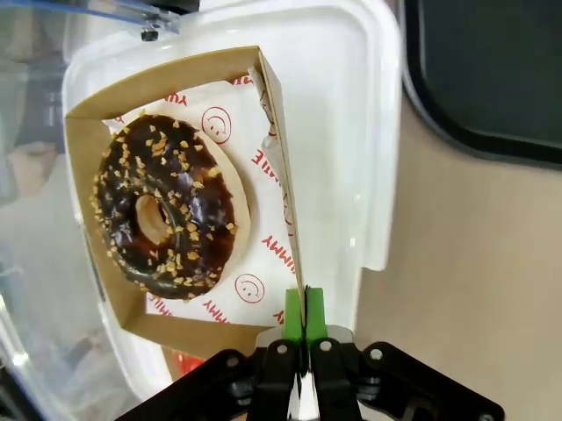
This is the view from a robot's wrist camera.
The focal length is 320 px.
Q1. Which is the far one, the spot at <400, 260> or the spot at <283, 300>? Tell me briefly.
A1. Looks like the spot at <400, 260>.

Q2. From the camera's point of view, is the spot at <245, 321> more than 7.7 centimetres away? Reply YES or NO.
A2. YES

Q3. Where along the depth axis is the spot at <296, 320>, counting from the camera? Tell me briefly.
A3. About 11.6 centimetres from the camera.

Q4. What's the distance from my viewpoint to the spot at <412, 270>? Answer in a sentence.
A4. I'd estimate 21.2 centimetres.

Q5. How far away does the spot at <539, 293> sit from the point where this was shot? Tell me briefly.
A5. Roughly 17.8 centimetres from the viewpoint.

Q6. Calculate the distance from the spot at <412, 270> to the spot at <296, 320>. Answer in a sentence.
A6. The distance is about 13.0 centimetres.

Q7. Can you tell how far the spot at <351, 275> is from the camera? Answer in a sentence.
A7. Its depth is about 21.8 centimetres.

